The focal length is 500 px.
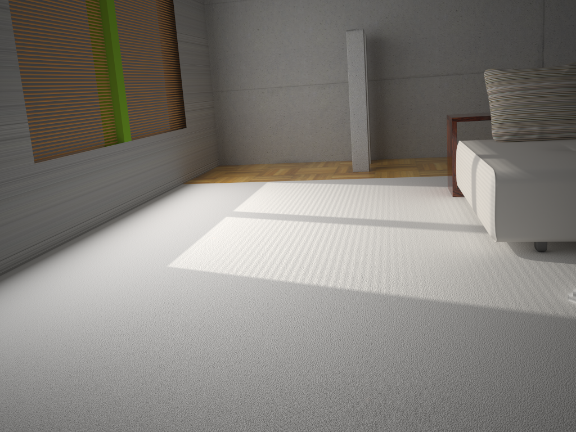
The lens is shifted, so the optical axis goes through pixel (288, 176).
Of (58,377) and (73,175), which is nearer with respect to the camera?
(58,377)

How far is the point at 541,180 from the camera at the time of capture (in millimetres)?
2833

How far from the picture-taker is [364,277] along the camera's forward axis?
2.79 metres

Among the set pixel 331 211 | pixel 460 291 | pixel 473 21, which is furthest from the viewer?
pixel 473 21

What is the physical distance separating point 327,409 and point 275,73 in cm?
579

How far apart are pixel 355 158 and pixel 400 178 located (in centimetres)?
75

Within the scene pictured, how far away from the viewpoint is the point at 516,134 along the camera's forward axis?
398 centimetres

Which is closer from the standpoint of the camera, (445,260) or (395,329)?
(395,329)

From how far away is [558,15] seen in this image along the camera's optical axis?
6191 millimetres

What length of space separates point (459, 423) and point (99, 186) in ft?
11.9

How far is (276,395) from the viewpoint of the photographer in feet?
5.84

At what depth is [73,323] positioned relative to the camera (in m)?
2.47

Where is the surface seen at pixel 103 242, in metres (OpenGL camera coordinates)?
(-1.43, -0.51, -3.85)

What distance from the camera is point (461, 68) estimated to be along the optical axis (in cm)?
653

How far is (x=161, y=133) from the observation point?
6.08 m

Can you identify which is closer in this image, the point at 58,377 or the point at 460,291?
the point at 58,377

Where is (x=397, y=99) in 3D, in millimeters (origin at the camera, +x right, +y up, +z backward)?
(1495, 1046, -6758)

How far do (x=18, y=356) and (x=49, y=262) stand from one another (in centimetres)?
137

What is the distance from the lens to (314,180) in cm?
576

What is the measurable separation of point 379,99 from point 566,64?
2864mm

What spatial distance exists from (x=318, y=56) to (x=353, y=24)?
626 mm

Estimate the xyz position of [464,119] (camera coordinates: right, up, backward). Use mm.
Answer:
(1547, 497, -4363)

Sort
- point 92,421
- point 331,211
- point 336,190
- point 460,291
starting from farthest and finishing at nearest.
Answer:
point 336,190 > point 331,211 > point 460,291 > point 92,421
